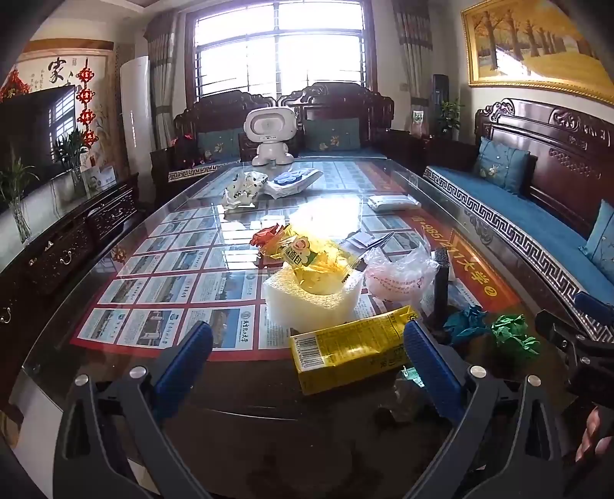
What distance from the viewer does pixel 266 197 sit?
26.37 inches

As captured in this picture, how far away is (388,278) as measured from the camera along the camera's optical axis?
0.245 m

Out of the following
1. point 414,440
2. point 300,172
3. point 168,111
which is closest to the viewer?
point 414,440

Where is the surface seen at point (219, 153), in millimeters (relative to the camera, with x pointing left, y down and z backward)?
(838, -976, -1975)

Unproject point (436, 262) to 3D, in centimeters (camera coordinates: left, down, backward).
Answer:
(-14.4, 0.7, -23.7)

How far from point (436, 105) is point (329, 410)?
2422mm

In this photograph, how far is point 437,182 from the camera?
1.318 metres

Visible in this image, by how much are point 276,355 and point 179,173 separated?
1.946 m

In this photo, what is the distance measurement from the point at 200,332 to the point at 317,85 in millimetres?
2402

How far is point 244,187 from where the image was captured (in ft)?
1.973

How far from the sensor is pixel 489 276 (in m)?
0.322

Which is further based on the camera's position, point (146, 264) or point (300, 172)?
point (300, 172)

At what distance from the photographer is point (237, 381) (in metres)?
0.208

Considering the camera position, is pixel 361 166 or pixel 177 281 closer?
pixel 177 281

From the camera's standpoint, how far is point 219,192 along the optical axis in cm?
75.5

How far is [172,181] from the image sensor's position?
1699 millimetres

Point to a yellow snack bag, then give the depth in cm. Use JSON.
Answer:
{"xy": [315, 257], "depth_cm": 23.4}

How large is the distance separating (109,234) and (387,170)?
5.436 feet

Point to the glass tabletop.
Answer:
(240, 393)
